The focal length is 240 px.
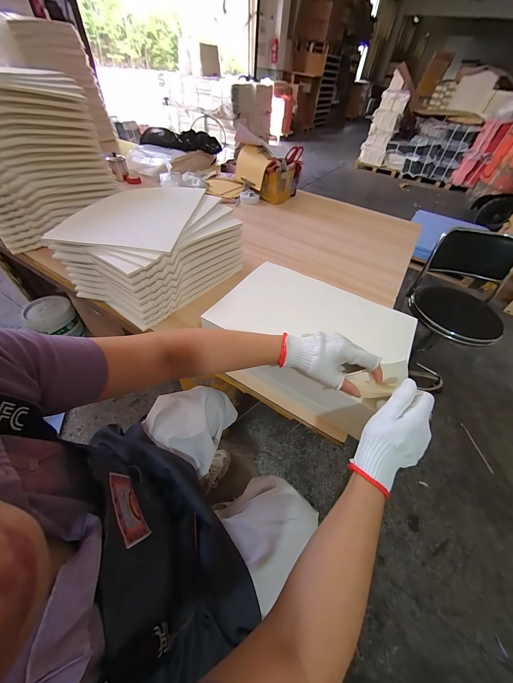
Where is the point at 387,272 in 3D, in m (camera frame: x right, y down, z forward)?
(0.497, -0.263, 0.899)

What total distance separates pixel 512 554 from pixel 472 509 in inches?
8.83

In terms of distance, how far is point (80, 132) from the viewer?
2.389ft

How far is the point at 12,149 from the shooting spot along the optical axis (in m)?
0.62

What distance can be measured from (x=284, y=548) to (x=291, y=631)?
0.776ft

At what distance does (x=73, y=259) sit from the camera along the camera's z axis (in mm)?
529

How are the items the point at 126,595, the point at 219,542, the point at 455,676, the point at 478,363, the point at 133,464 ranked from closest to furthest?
1. the point at 126,595
2. the point at 219,542
3. the point at 133,464
4. the point at 455,676
5. the point at 478,363

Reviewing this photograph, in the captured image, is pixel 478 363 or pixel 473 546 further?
pixel 478 363

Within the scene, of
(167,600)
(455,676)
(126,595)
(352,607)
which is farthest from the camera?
(455,676)

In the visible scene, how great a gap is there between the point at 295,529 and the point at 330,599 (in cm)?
25.6

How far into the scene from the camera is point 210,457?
612mm

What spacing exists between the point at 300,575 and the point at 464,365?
2.55 metres

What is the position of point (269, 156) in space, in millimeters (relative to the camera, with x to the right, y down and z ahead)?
(66, -943, 1205)

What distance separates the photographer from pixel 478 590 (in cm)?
120.8

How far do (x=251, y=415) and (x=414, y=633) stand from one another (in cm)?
123.6

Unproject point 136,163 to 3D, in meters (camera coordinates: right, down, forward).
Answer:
(-0.674, -0.998, 1.330)

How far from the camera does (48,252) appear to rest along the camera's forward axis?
82.7 cm

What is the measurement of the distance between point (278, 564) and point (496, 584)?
1643mm

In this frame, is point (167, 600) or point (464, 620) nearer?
point (167, 600)

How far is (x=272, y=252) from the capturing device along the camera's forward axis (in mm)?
911

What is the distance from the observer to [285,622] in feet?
0.82

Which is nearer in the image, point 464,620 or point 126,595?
point 126,595

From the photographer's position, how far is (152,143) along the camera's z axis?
1388 mm
